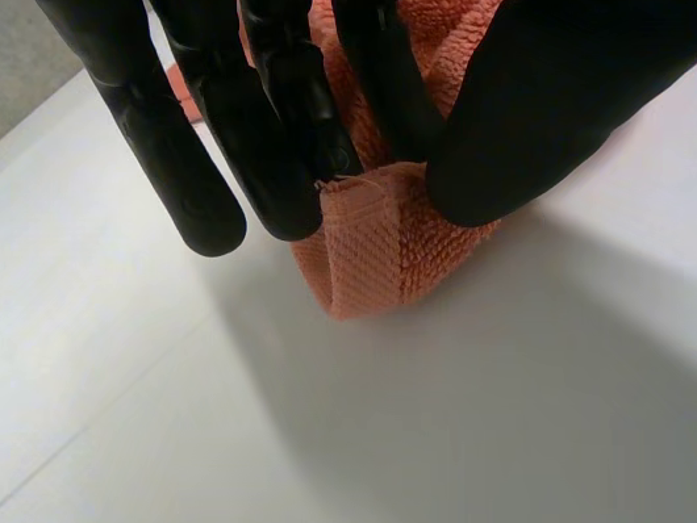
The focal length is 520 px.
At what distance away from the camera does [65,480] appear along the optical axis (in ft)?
0.534

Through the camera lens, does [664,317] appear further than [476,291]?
No

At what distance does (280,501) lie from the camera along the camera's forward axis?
12.5 centimetres

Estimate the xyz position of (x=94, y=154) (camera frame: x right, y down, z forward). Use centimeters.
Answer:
(-17.3, -7.3, 34.6)

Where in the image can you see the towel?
[380,254]

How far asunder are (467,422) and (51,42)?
64.0 cm

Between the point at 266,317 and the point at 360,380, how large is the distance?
4.3 cm

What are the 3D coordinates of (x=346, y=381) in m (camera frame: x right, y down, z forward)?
(-0.001, 0.031, 0.135)

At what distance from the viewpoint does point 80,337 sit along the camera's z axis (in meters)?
0.209

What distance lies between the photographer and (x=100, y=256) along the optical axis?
24.4 cm

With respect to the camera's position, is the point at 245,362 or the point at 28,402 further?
the point at 28,402

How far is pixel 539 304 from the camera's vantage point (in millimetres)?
122

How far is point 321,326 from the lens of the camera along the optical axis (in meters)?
0.150

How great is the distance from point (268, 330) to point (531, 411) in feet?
0.261

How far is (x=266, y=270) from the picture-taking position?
17.5cm

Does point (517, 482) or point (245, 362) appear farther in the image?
point (245, 362)

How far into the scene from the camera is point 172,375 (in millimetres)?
167

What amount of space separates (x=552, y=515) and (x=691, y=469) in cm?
2.6
